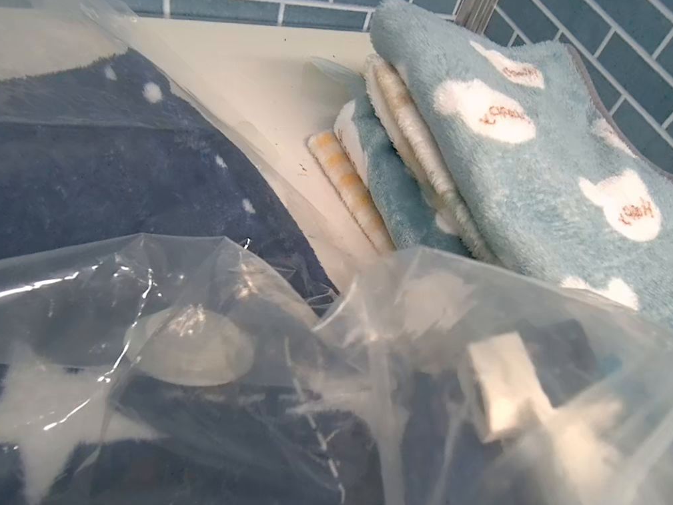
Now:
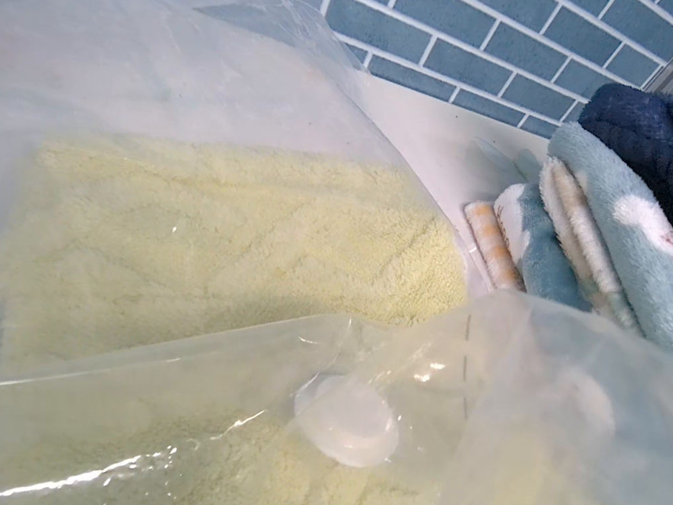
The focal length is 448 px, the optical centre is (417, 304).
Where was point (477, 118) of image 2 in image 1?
[312, 34]
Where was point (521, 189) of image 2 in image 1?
[353, 106]
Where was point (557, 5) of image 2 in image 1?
out of view
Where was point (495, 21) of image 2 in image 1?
out of view
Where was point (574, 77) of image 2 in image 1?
out of view
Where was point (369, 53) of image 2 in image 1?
out of view
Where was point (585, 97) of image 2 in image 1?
out of view
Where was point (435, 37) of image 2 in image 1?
out of view
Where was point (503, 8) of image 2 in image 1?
out of view
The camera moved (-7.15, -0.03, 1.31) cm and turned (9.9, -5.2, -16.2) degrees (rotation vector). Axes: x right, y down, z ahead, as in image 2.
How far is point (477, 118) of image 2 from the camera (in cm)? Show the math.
Same point in image 1: (312, 34)
Lens distortion: small, but non-square pixels can throw off triangulation
Depth by eye ~ 52.8 cm
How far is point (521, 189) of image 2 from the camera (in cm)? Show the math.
Same point in image 1: (353, 106)
Lens distortion: small, but non-square pixels can throw off triangulation
Depth by eye ~ 38.0 cm
